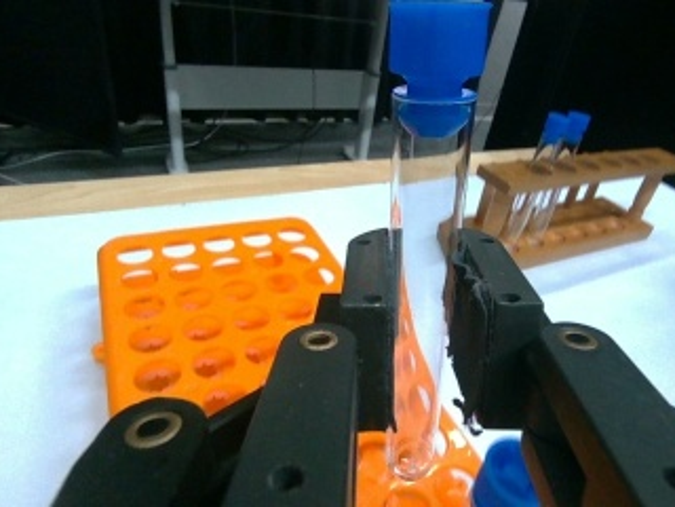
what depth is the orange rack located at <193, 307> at about 233 mm
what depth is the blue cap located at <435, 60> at about 61 mm
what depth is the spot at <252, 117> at about 2237 mm
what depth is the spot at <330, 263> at about 273 mm
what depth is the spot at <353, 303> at about 76 mm
